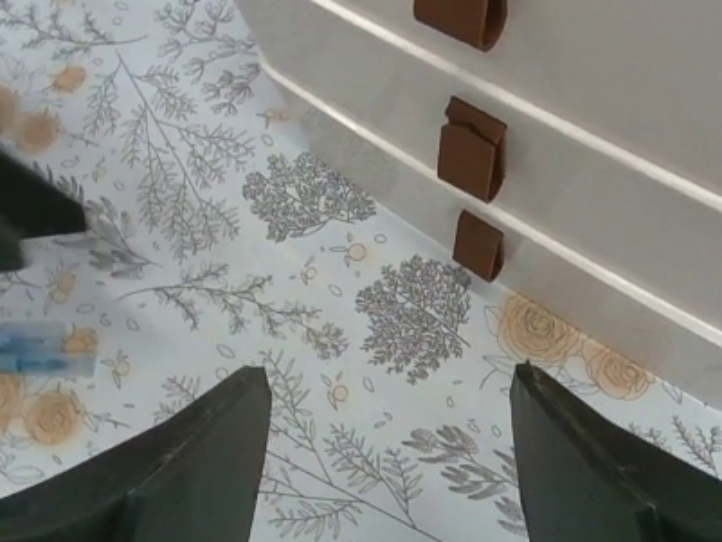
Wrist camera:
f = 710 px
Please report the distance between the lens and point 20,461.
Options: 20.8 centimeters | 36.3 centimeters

36.3 centimeters

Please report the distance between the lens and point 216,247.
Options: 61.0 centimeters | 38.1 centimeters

38.1 centimeters

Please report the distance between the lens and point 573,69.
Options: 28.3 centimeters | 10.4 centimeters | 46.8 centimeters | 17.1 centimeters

17.1 centimeters

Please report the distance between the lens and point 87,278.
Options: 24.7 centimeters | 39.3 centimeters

39.3 centimeters

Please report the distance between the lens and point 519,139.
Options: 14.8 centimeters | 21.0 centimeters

21.0 centimeters

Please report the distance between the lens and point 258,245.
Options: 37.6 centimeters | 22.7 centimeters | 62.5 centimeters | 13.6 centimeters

37.6 centimeters

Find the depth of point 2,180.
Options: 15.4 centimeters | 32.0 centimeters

32.0 centimeters

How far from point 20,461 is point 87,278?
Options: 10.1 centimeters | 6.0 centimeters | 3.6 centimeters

10.1 centimeters

